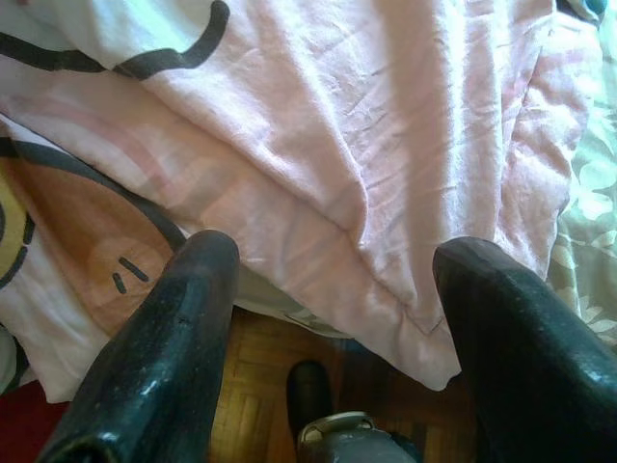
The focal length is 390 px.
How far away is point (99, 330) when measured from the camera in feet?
0.72

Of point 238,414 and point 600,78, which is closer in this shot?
point 600,78

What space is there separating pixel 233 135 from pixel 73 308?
0.13 m

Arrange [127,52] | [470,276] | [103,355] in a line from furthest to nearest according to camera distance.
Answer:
1. [127,52]
2. [470,276]
3. [103,355]

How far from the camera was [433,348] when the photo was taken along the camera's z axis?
0.27m

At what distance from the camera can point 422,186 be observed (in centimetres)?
23.4

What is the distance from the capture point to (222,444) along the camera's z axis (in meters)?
0.64

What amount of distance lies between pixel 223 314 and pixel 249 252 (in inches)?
5.78

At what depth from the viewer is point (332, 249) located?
24.4 cm

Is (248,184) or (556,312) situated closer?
(556,312)

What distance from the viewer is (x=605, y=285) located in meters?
0.26

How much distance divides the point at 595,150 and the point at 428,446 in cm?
54.1

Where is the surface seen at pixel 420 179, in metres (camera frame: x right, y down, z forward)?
(0.068, -0.034, 0.234)

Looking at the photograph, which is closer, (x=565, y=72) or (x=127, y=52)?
(x=127, y=52)

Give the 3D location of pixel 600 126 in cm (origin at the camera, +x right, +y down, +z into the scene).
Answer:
(19.9, -7.5, 26.2)

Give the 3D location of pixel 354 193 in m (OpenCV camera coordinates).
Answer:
(0.027, -0.025, 0.226)

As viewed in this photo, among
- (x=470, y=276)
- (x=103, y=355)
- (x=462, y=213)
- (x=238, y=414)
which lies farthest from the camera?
(x=238, y=414)

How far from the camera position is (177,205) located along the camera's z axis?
21.0cm

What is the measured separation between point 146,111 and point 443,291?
17.4 centimetres

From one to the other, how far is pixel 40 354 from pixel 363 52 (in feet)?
0.84

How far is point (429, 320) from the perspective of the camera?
25.9 centimetres

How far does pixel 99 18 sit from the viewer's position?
0.18 m

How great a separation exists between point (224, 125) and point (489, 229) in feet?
0.54
